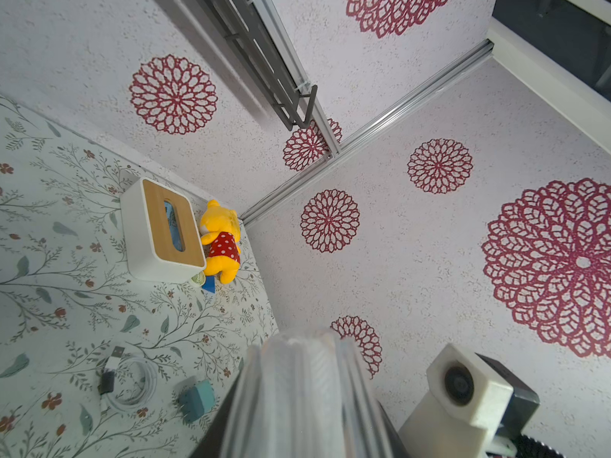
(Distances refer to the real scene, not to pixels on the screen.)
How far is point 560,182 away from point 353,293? 59.7 centimetres
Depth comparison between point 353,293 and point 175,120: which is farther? point 353,293
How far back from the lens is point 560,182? 64.7 centimetres
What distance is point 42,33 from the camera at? 37.7 centimetres
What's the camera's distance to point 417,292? 72.1 centimetres
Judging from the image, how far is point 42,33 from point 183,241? 35.6 centimetres
